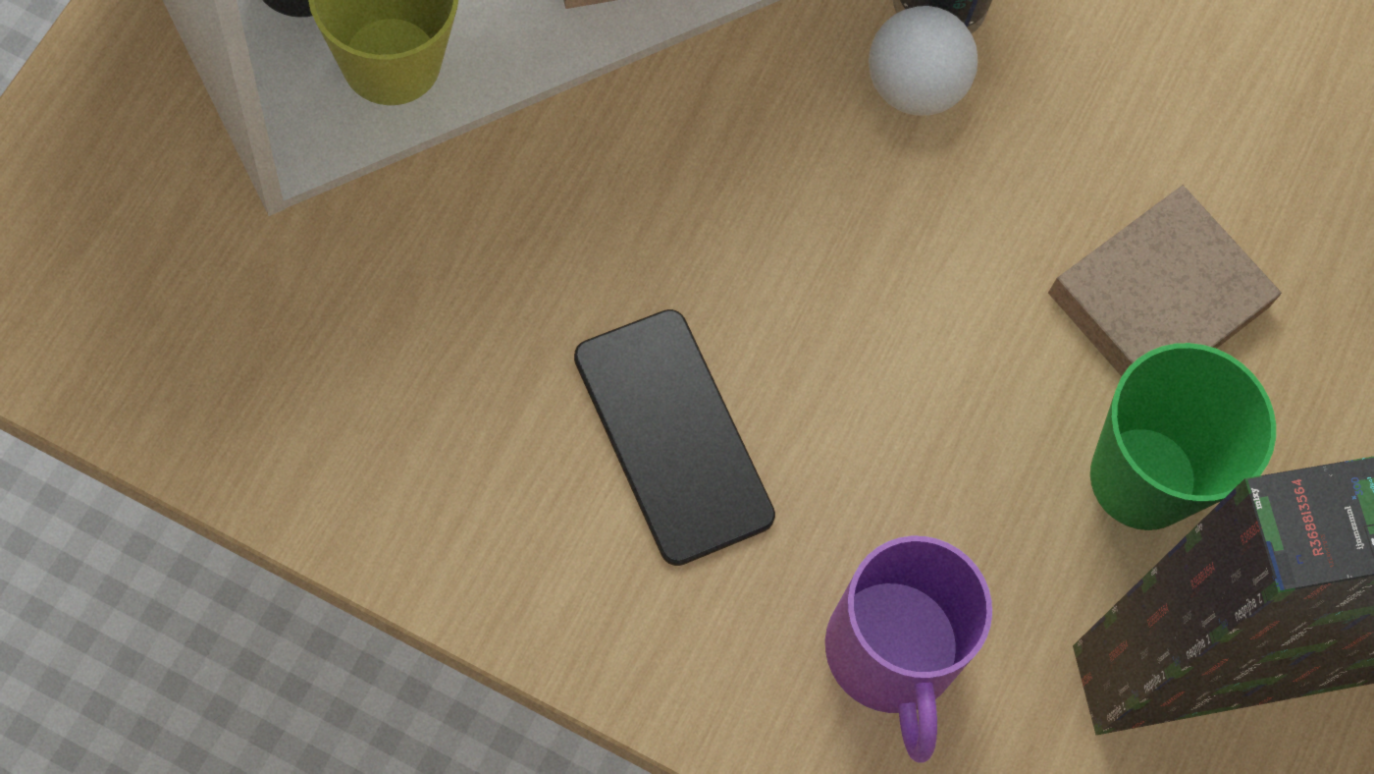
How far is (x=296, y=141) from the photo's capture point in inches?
51.42

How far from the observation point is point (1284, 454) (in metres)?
1.295

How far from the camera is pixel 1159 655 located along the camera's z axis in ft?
3.603

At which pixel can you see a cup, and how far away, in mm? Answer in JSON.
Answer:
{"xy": [1180, 435], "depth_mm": 1281}

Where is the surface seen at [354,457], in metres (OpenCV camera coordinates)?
(-0.192, 0.041, 1.251)

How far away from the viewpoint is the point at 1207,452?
4.144 ft

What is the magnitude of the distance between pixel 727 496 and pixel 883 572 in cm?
10.2

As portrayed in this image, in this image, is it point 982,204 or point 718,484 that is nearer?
point 718,484

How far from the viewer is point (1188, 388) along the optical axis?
1240 millimetres

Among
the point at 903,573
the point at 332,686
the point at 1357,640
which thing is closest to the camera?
the point at 1357,640

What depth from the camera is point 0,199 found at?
1290 mm

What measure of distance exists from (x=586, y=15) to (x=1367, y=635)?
601 millimetres

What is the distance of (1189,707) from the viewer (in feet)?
3.925

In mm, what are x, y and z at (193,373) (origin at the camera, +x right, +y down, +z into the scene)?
(-287, -8, 1261)

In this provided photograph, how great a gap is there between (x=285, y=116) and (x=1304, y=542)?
2.207 ft

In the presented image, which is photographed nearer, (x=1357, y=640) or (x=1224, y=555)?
(x=1224, y=555)

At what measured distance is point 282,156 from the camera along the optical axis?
1302 mm

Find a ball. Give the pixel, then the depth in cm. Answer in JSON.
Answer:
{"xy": [923, 61], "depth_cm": 129.9}

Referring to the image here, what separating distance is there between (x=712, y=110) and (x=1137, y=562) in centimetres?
37.8
